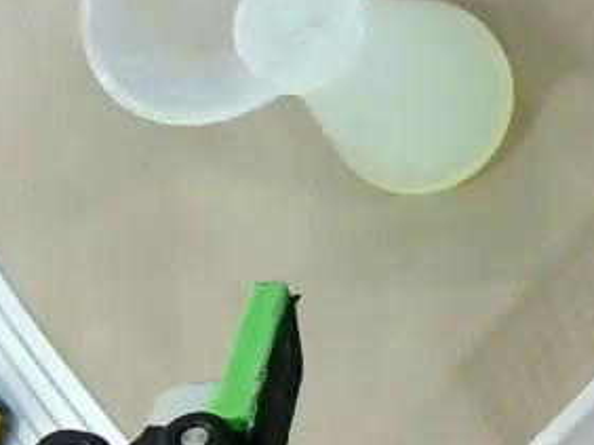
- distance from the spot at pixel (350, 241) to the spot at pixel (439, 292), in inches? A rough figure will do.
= 2
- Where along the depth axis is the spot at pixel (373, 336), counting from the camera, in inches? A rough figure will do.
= 17
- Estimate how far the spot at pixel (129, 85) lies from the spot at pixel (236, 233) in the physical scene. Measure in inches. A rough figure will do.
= 9
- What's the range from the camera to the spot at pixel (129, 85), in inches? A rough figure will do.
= 9
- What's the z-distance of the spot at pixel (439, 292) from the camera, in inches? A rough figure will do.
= 16
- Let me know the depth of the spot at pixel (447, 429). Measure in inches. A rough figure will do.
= 16
